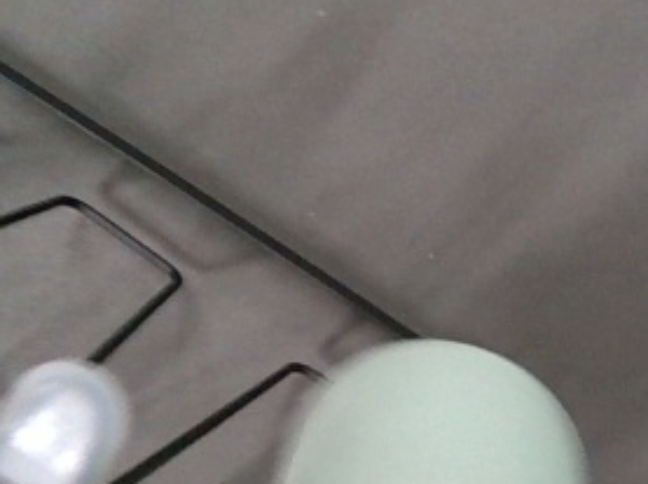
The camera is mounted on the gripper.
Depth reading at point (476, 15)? about 281 mm
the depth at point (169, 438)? about 313 mm
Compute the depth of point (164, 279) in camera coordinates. about 305 mm
